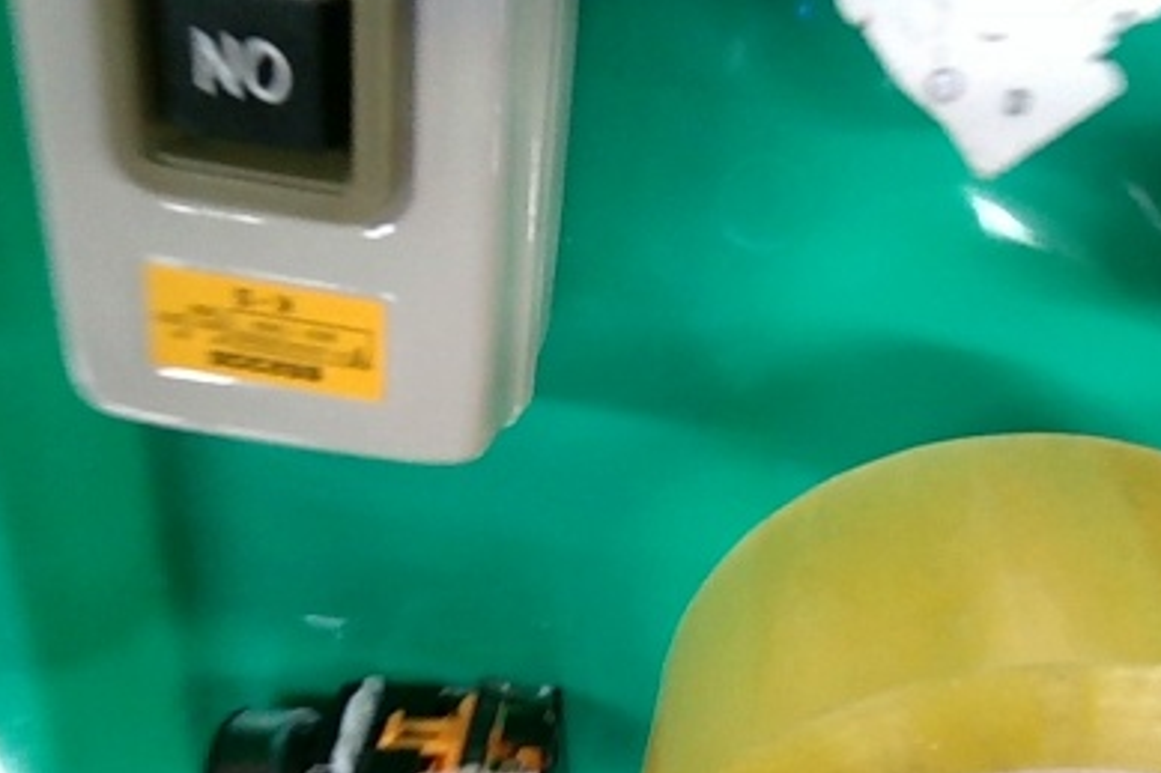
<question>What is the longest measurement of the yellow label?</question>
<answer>3.0 cm</answer>
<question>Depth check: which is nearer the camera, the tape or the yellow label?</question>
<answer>the tape</answer>
